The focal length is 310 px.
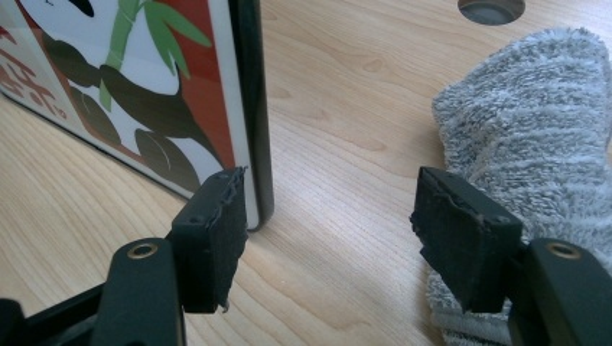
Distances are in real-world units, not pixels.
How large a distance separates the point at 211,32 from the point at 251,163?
2.26 inches

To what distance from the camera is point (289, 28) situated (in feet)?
0.90

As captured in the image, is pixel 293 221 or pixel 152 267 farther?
pixel 293 221

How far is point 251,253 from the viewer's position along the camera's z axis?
189mm

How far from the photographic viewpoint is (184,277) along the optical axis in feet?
0.23

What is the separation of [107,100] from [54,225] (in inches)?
4.18

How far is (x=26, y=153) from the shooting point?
0.825 ft

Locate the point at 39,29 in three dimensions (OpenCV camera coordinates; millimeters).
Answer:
(-147, -80, 173)

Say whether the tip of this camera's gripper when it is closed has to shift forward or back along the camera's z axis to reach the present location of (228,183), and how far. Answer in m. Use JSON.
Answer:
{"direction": "back", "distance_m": 0.024}

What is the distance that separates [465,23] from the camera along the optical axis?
0.25m

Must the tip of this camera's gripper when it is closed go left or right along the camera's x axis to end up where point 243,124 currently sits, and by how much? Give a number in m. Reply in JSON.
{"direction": "left", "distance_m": 0.035}

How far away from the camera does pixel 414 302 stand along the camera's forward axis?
165 millimetres

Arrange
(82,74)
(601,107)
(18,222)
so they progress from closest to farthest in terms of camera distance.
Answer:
(601,107) → (82,74) → (18,222)

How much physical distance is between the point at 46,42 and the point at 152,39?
97mm

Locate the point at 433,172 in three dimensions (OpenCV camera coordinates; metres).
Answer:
(0.039, 0.000, 0.094)

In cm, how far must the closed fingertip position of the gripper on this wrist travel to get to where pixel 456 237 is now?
4.6

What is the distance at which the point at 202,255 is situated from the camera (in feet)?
0.23

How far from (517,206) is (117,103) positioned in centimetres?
20.7

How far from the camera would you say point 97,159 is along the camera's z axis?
238mm

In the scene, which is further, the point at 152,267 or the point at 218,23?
the point at 218,23

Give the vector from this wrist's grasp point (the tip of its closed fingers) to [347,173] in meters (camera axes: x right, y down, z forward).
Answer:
(0.019, -0.008, 0.091)

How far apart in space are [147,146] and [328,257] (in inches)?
5.01

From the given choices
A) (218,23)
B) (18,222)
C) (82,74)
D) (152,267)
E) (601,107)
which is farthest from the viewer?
(18,222)

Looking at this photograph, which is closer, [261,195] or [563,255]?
[563,255]

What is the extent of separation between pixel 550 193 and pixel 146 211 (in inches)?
8.79

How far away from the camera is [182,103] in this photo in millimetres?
145

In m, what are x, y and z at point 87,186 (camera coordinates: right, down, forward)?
(-0.160, 0.009, 0.228)
